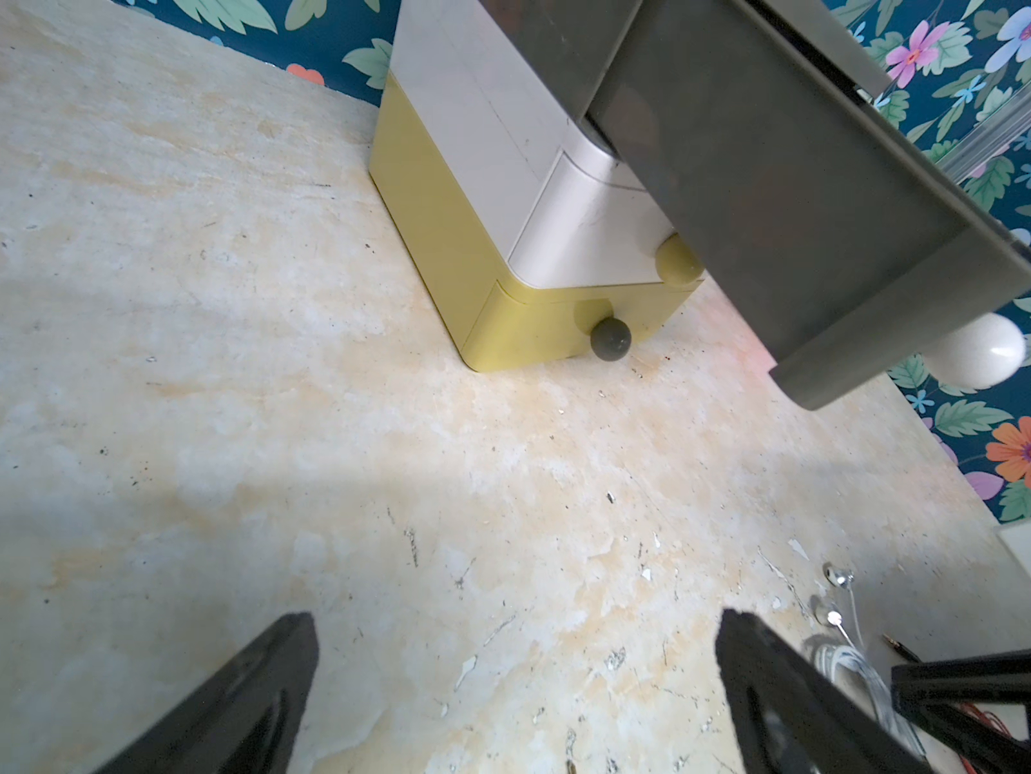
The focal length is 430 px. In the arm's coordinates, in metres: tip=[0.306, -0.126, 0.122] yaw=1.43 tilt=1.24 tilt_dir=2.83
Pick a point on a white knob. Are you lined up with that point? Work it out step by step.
White knob: pixel (973, 358)
Spot straight below the gripper: (401, 707)
Offset right in the image: about 0.160 m
Offset up in the image: about 0.093 m
Image right, in the arm's axes = (cos(yaw), sin(yaw)) = (cos(1.43), sin(1.43)) = (0.140, 0.990)
Image up, in the arm's axes = (-sin(yaw), cos(yaw)) = (-0.990, 0.140)
Move = offset right * image right + offset up * image up = 0.160 * (0.140, 0.990) + 0.093 * (-0.990, 0.140) = (-0.070, 0.171) m
New position = tip + move = (0.306, -0.126) + (-0.070, 0.171) = (0.236, 0.045) m
Length of the move = sqrt((-0.070)^2 + 0.171^2) = 0.185 m
Lined up (within 0.02 m)? 0.185 >= 0.02, so no
